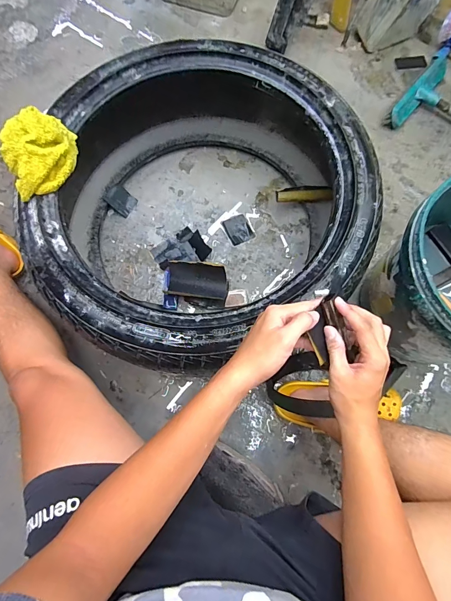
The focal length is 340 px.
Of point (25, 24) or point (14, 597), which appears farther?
point (25, 24)

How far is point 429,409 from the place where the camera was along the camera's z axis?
0.733m

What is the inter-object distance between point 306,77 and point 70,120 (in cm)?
46.7

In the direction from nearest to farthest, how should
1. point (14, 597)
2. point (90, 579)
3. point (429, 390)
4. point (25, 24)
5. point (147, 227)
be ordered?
point (14, 597)
point (90, 579)
point (429, 390)
point (147, 227)
point (25, 24)

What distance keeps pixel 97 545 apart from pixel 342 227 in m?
0.542

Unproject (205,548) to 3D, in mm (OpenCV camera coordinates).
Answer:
(-22, 276, 377)

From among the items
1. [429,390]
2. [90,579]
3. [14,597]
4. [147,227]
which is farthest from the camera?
[147,227]

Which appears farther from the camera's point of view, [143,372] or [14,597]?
[143,372]

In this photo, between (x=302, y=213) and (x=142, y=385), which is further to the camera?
(x=302, y=213)

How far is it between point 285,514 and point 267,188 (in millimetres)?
726

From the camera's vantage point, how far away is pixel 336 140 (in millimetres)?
632

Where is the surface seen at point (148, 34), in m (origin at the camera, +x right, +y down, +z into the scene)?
(-0.237, -0.823, 1.045)

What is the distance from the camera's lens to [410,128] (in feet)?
3.035

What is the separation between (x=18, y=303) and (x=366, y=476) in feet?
2.156

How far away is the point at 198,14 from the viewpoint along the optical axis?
1.060 metres

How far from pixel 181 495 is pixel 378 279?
1.725ft

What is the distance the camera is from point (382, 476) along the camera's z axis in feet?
1.142

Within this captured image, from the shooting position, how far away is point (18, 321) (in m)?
0.632

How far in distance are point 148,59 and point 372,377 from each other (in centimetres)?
72.7

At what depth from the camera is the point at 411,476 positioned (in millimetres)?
433

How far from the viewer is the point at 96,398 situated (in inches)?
21.14

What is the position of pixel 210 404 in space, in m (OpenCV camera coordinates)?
(-0.016, 0.107, 0.345)

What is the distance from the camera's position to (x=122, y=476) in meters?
0.323
